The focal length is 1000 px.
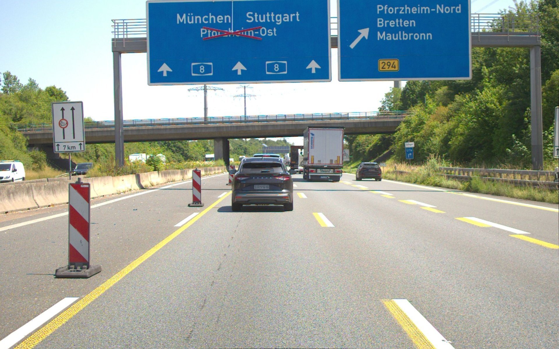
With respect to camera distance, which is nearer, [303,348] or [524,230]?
[303,348]

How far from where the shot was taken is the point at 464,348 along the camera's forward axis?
26.7ft

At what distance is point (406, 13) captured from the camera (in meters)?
50.4

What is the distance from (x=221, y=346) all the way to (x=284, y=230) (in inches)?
517

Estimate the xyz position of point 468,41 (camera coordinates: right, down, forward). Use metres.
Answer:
(9.67, -6.51, 50.40)

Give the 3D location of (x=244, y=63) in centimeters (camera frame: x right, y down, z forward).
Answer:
(-165, -539, 5044)

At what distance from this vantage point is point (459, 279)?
1298cm

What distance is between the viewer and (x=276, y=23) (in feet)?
165

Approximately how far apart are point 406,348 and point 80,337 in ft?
9.01

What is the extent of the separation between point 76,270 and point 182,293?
7.06ft

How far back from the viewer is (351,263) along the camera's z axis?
14.8 metres

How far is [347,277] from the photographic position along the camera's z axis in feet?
42.6

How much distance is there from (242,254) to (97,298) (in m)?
5.41

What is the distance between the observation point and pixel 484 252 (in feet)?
55.7

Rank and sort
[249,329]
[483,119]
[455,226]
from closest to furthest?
[249,329] → [455,226] → [483,119]

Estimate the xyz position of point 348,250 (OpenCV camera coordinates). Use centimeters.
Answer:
(122, 136, 1719)

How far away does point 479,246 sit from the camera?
719 inches

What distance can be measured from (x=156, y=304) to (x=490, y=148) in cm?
6738

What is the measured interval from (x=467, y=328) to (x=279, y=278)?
409cm

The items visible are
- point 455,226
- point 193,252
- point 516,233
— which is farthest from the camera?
point 455,226

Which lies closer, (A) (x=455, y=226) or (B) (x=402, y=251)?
(B) (x=402, y=251)

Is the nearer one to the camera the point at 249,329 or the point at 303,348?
the point at 303,348

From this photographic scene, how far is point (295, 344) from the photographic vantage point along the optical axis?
825cm
